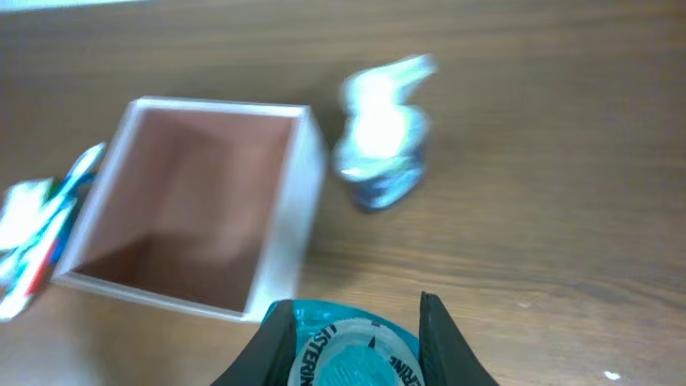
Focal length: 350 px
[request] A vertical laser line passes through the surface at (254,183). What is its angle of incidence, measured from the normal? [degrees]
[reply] 1°
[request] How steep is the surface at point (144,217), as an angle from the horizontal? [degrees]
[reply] 86°
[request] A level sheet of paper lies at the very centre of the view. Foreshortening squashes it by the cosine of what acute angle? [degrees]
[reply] 24°
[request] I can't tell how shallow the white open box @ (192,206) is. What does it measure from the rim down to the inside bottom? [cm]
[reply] 9.0 cm
